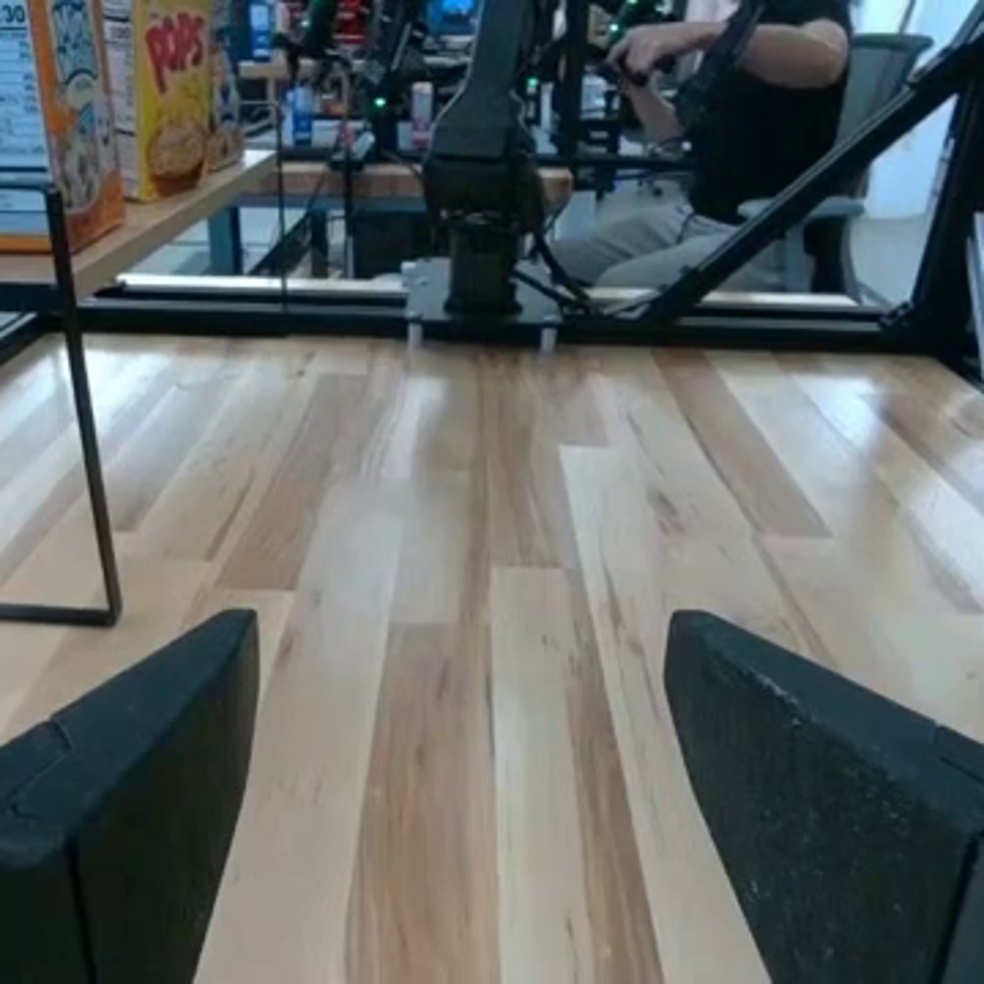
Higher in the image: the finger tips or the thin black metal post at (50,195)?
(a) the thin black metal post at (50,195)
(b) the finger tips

(a)

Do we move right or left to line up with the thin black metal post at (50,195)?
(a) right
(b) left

(b)

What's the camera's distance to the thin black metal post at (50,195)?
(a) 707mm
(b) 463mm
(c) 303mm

(c)

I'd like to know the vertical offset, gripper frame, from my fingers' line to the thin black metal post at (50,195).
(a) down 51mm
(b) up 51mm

(b)

